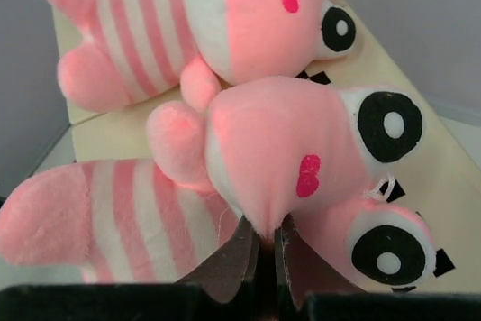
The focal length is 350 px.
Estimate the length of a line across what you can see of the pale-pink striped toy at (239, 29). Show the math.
True span ≈ 18.3 cm
Endpoints: (78, 29), (355, 29)
Apparent span = 355 − 78 = 277 px
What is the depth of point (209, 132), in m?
0.14
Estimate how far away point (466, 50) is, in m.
0.59
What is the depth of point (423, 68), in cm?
66.5
